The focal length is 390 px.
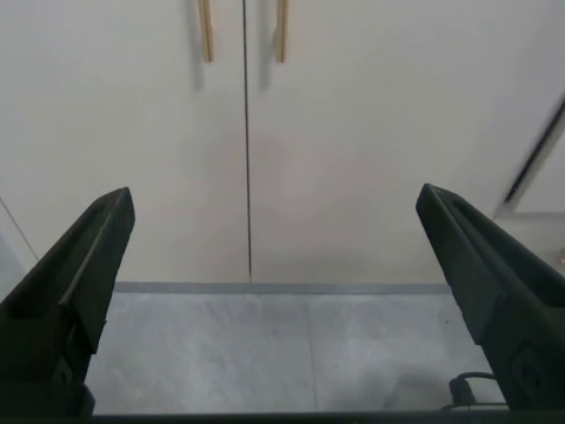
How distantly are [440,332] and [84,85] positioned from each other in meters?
0.785

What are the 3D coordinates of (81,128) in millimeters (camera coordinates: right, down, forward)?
(-274, -114, 501)

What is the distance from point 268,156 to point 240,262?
0.239 m

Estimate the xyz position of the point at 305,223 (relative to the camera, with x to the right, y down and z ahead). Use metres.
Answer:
(0.036, 0.018, 0.648)

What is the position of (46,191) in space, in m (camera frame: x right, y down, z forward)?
(-0.371, -0.033, 0.570)

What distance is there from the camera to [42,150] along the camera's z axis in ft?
1.707

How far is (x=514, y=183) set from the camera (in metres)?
0.621

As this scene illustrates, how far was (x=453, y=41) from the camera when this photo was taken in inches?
18.16

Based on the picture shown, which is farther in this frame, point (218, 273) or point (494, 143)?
point (218, 273)

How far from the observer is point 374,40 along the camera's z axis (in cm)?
45.2

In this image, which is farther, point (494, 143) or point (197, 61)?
point (494, 143)

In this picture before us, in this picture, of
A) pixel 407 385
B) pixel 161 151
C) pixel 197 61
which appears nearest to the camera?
pixel 197 61

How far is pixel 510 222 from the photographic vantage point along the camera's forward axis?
681 mm

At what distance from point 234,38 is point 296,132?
148 mm

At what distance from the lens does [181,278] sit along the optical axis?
2.398 feet

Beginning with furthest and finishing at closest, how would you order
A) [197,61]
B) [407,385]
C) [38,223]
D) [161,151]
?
[407,385]
[38,223]
[161,151]
[197,61]

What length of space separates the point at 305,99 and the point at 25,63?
0.346m

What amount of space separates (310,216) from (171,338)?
0.394m

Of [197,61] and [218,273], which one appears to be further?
[218,273]

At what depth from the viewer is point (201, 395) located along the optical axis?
2.266ft

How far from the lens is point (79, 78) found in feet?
1.487

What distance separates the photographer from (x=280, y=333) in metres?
0.792

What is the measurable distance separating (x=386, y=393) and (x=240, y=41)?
25.17 inches
